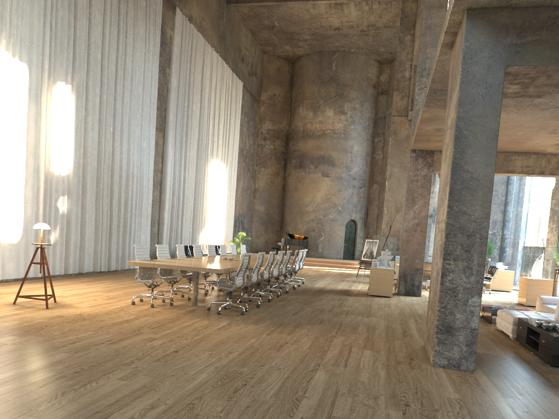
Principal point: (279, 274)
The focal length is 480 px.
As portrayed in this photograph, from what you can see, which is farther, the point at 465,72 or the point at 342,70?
the point at 342,70

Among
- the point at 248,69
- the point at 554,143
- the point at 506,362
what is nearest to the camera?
the point at 506,362

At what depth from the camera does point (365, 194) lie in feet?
89.8

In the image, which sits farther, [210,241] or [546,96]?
[210,241]

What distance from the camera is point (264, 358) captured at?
17.0 ft

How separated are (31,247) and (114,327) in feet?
17.3

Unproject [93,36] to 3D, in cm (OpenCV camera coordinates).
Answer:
(-452, -577, 1164)

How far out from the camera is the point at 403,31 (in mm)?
19111

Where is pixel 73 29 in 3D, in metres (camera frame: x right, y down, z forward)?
(-4.74, -5.66, 11.07)

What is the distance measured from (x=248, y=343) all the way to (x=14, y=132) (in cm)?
714

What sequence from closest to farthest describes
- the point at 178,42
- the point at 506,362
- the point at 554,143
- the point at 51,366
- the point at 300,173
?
the point at 51,366 < the point at 506,362 < the point at 554,143 < the point at 178,42 < the point at 300,173

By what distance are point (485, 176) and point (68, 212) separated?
9.55 m

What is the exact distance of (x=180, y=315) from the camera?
7.44m

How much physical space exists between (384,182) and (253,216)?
304 inches

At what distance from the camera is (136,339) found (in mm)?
5638

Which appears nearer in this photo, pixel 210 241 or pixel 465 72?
pixel 465 72

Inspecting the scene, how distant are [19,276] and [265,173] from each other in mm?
19182

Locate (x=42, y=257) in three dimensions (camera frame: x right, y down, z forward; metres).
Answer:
(-3.63, -0.26, 7.36)

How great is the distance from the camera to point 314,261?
80.9ft

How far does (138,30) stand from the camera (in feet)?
44.9

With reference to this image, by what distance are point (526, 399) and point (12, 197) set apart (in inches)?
379

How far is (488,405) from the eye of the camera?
13.5ft

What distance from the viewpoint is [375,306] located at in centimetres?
1011
